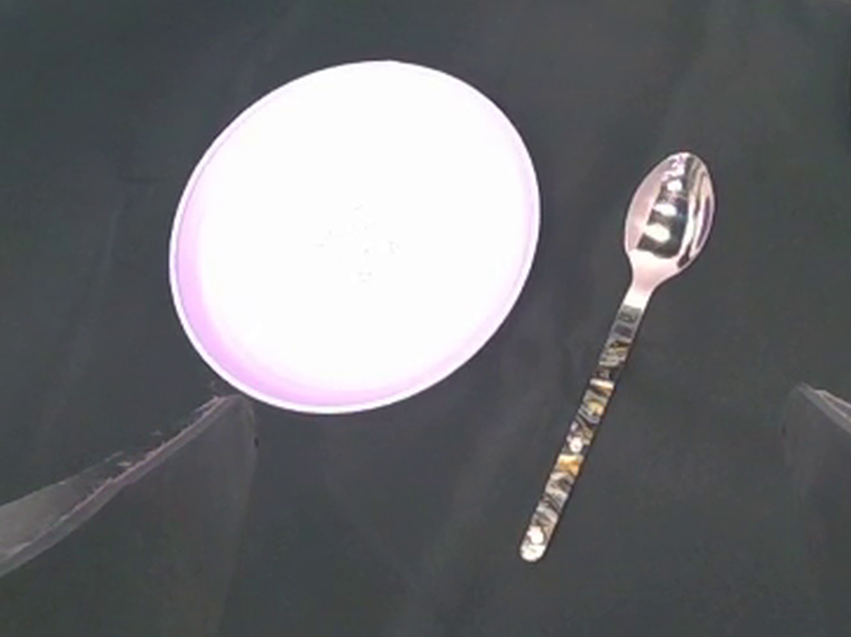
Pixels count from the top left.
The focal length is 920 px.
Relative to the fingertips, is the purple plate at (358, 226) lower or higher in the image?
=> Higher.
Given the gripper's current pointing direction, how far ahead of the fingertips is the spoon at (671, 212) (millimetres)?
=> Approx. 241mm.
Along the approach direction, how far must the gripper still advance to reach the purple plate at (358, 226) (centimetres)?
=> 26.8cm.
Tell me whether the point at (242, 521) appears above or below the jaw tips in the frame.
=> Below.
